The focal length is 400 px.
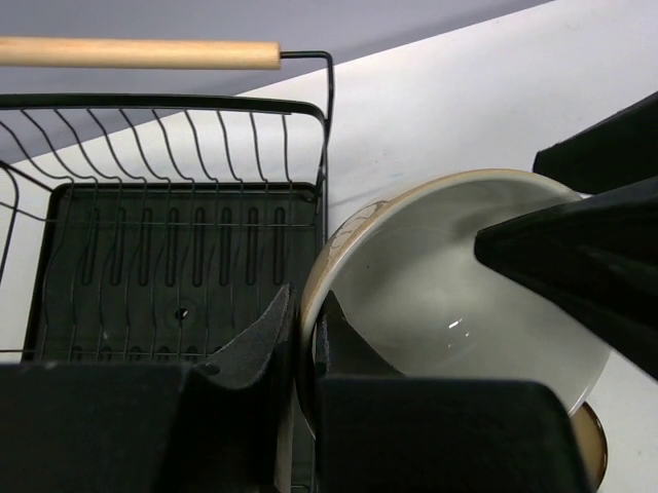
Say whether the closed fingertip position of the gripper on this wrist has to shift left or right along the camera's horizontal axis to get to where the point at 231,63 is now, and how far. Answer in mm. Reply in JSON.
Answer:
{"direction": "left", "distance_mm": 60}

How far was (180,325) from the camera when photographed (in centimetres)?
43.1

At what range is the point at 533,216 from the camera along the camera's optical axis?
0.12 meters

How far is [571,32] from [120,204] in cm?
64.2

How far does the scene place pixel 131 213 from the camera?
17.93 inches

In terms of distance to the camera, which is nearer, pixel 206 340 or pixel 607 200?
pixel 607 200

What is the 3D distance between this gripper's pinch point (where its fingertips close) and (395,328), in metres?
0.05

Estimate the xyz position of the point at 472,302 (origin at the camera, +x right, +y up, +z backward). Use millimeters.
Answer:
(63, -23, -174)

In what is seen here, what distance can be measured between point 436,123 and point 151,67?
361 mm

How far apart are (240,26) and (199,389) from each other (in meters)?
0.50

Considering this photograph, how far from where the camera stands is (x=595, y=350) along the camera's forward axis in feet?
0.48

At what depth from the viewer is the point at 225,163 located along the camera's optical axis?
499 mm

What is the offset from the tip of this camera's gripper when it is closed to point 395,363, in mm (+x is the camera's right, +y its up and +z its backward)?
(35, -31, -23)

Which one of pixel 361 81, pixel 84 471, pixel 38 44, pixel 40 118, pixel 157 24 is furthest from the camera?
pixel 361 81

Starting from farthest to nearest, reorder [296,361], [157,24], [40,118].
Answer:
[40,118] → [157,24] → [296,361]

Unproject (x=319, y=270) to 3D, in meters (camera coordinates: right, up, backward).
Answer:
(-0.003, -0.006, -0.120)

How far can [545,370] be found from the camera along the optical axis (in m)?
0.16

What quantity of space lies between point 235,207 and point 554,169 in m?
0.35

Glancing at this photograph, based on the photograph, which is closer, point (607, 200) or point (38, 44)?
point (607, 200)

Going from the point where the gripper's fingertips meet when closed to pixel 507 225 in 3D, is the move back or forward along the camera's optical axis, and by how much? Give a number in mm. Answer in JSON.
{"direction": "back", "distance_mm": 20}

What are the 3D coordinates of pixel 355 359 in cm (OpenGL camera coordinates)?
(0.6, -2.3, -8.2)

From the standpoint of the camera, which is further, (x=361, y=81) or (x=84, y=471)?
(x=361, y=81)

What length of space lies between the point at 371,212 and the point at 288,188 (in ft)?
1.15

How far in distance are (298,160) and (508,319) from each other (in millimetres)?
383

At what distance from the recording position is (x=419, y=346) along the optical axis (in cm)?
17.5

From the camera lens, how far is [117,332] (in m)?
0.42

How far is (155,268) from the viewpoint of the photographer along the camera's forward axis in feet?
1.45
